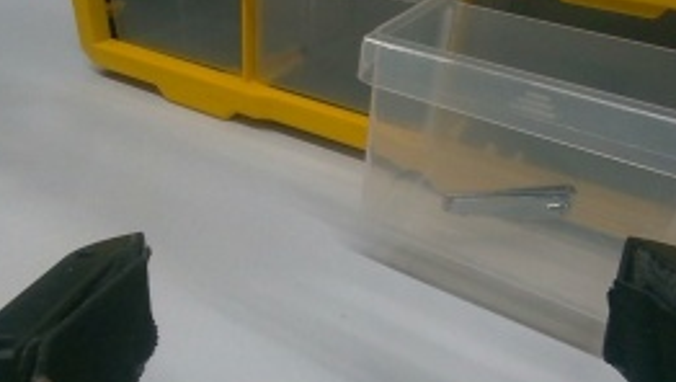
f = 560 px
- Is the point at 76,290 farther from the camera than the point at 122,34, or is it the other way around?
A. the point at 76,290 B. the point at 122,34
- B.
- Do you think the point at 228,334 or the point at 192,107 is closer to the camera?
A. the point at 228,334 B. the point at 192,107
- A.
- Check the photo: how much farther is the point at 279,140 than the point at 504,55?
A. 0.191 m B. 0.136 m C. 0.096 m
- C.
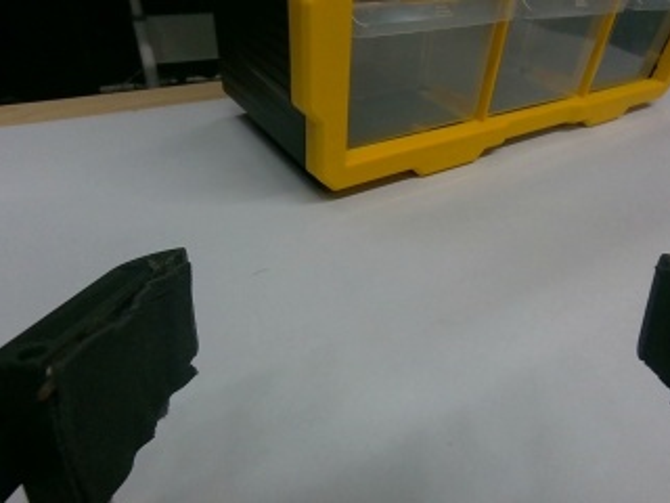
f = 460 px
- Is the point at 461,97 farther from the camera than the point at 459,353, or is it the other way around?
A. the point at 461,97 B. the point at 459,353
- A.
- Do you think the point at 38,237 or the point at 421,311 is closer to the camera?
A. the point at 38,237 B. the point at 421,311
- B.
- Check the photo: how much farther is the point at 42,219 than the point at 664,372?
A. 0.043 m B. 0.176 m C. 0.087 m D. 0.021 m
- B.
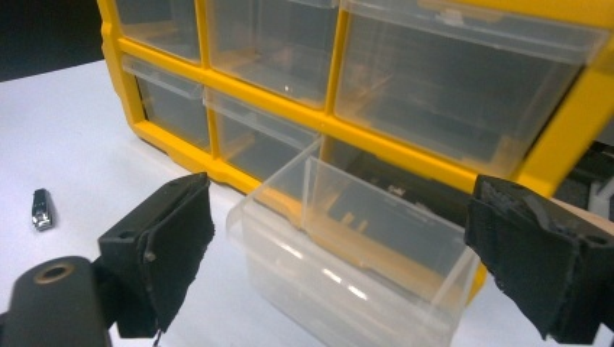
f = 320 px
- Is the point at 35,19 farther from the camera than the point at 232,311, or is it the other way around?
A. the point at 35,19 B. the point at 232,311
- A.
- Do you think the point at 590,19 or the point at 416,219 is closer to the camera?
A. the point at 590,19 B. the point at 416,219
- A.
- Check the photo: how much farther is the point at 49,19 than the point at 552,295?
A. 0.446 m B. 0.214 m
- A.
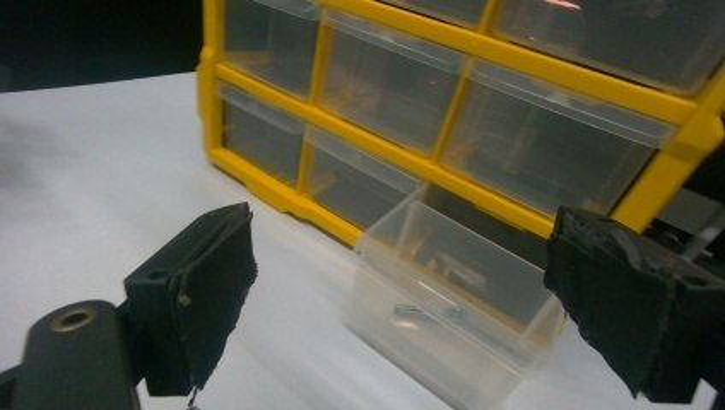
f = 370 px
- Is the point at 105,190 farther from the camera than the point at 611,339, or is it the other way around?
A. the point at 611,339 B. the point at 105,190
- B.
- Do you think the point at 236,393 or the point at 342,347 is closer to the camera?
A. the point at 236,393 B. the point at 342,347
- A.
